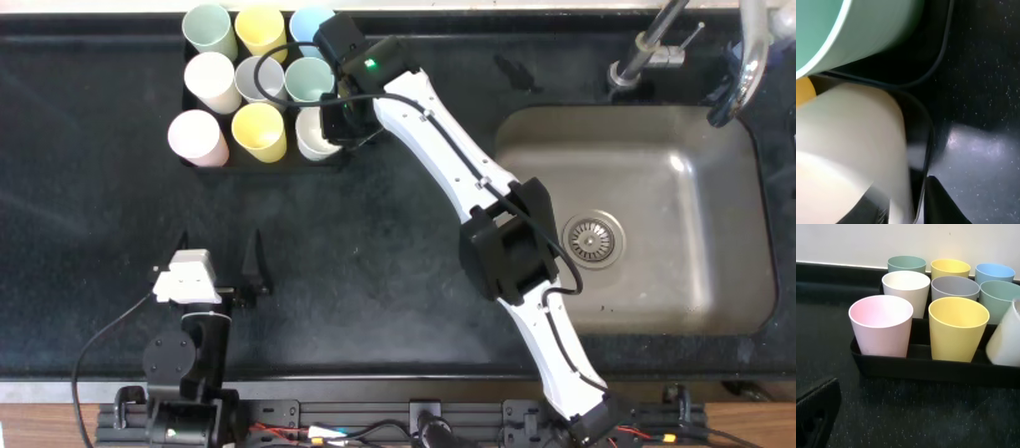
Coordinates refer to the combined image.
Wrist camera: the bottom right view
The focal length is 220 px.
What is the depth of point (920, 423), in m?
0.241
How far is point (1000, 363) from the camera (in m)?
0.288
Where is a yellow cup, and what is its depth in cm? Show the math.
Location: (957, 329)
Edge pixels: (929, 329), (985, 329)
Apparent size = 985 - 929 = 56 px
True size ≈ 6.8 cm
Depth = focal length × true size / apparent size = 220 × 6.8 / 56 = 26.7 cm
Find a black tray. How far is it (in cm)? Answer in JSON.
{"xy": [944, 370], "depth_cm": 27.8}
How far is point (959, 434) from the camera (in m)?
0.234
